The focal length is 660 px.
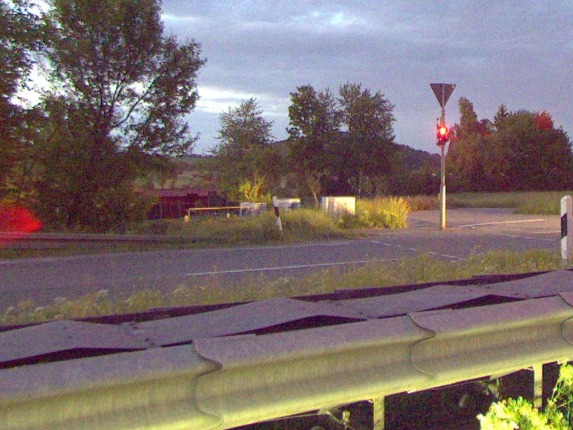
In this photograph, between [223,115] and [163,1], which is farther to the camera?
[223,115]

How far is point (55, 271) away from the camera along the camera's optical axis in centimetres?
1134

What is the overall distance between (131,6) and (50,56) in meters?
2.52

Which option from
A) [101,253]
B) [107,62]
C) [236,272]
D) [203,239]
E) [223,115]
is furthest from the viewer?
[223,115]

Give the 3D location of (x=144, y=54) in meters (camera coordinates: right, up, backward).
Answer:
(-3.60, 3.96, -17.19)

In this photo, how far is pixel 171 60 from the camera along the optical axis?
17.8 metres

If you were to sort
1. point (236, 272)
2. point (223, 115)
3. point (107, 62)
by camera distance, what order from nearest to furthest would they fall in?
1. point (236, 272)
2. point (107, 62)
3. point (223, 115)

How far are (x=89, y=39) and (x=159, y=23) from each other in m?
1.76

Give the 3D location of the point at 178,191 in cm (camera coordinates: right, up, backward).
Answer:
(-1006, 222, -6475)

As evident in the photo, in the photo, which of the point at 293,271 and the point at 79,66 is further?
the point at 79,66

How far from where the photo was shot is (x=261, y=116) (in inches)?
2991

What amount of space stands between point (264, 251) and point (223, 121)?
6328 centimetres

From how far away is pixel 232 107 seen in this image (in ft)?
247

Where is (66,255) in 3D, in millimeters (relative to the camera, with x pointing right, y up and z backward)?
(-4250, -738, -13647)

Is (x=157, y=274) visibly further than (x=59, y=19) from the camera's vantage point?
No

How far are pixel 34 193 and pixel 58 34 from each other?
14.0ft

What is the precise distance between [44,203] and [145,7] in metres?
5.25

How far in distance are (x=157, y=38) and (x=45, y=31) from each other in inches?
109

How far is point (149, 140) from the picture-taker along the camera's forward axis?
19.6 metres

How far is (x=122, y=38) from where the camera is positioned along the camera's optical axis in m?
16.8

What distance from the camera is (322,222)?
60.8 feet

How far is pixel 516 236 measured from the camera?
16.8 m

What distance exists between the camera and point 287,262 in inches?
470
